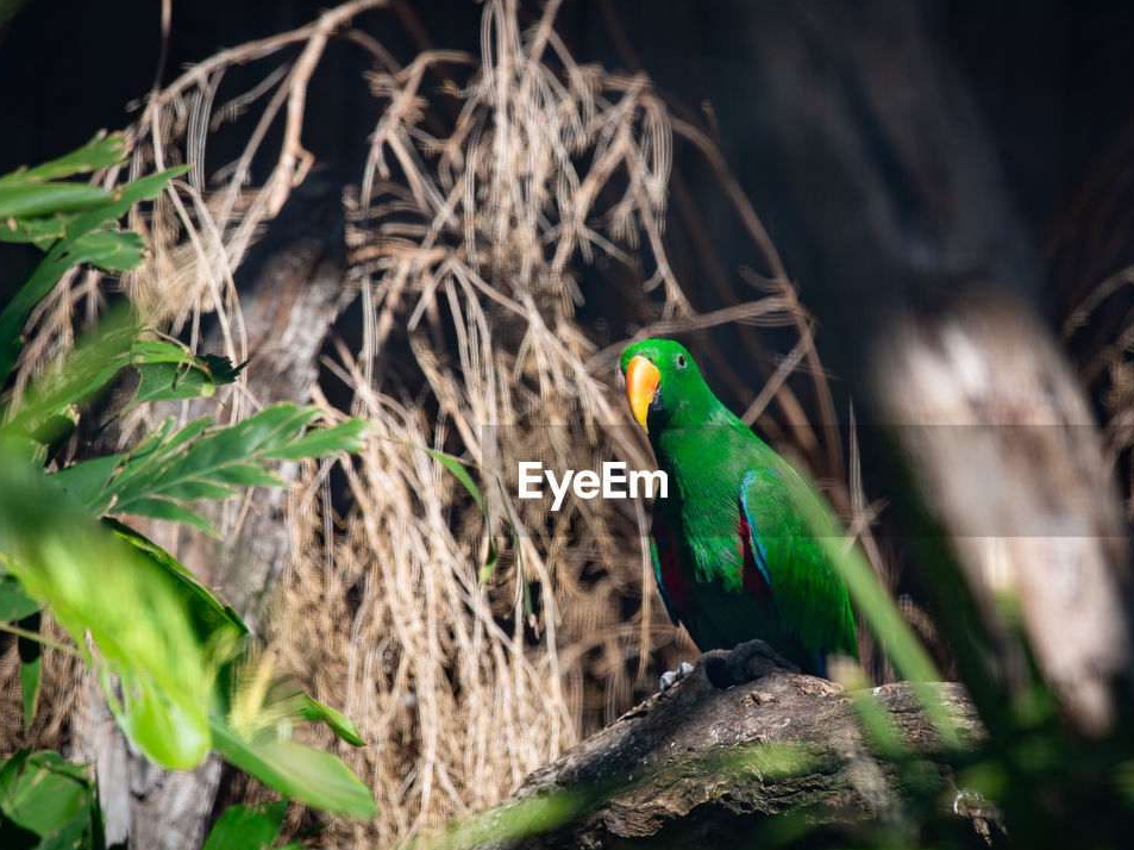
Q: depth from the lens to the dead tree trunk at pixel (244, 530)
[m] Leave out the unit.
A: 1.075
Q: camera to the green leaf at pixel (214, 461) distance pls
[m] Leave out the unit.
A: 0.564
